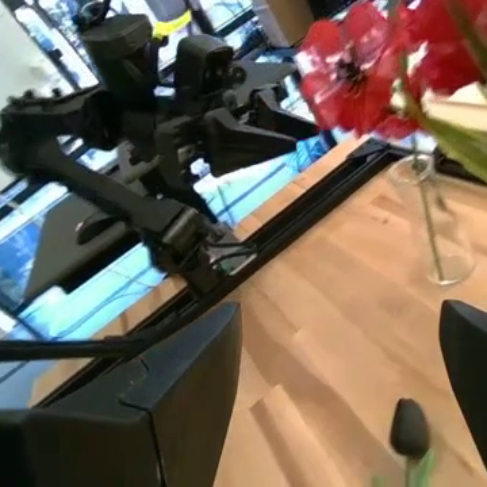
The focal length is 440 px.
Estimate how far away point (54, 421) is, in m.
0.039
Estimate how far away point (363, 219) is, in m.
0.662
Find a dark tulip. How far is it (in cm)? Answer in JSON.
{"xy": [410, 428], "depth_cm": 35.5}
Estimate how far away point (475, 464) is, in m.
0.341
